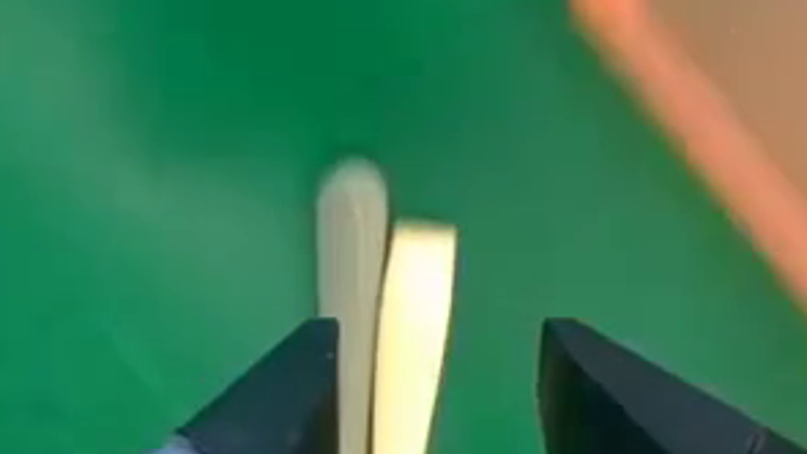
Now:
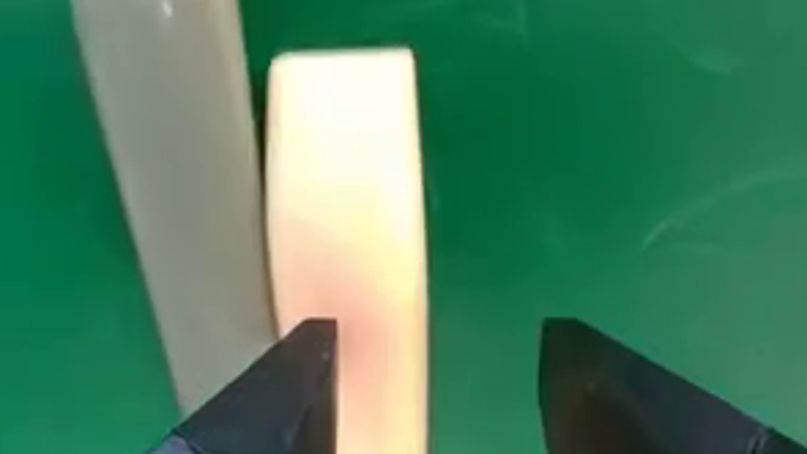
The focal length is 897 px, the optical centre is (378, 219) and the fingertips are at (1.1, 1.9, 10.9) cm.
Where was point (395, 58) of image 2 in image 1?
[448, 231]
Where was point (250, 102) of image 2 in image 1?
[383, 247]
